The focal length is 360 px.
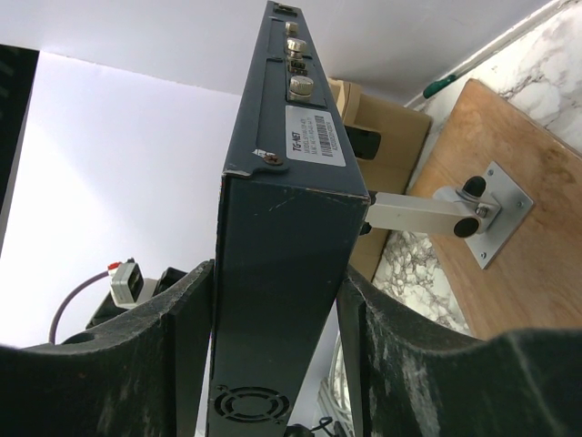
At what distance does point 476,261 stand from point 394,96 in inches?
18.75

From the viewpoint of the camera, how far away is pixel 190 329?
0.328 feet

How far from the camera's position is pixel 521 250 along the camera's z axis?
378 mm

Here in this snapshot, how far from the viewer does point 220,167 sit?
988mm

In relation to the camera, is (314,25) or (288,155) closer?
(288,155)

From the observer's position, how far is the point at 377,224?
380mm

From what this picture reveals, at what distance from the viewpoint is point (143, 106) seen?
3.112 feet

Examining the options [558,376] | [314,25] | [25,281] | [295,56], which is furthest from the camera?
[25,281]

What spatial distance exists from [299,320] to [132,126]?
963 millimetres

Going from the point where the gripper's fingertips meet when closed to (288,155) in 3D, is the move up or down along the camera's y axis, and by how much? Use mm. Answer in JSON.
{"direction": "up", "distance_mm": 40}

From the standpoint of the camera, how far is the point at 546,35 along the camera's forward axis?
420 mm

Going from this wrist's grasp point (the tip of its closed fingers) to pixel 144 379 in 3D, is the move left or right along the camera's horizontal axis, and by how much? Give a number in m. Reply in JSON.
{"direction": "left", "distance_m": 0.023}

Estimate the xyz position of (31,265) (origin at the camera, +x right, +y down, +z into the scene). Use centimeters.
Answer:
(-68.2, 11.5, 91.5)

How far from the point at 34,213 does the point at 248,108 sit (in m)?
1.019

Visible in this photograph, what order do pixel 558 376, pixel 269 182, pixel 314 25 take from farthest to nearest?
pixel 314 25 → pixel 269 182 → pixel 558 376

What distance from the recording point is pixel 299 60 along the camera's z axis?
0.638 ft

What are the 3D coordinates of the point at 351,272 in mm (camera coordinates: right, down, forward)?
(20, 18, 125)

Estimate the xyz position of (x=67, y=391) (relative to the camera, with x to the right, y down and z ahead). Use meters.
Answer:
(-0.033, 0.024, 0.051)

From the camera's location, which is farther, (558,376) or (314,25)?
(314,25)

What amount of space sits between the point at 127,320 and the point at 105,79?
1.038m

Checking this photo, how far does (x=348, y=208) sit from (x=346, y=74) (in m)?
0.709

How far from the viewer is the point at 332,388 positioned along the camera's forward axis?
3.032 ft

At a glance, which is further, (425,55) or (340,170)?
(425,55)

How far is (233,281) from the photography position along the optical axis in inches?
4.75

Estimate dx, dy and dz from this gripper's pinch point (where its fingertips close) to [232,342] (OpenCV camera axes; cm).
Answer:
(-1.9, 2.9, -0.7)

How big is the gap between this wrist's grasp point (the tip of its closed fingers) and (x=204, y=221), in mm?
869

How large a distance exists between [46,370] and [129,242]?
99.6 cm
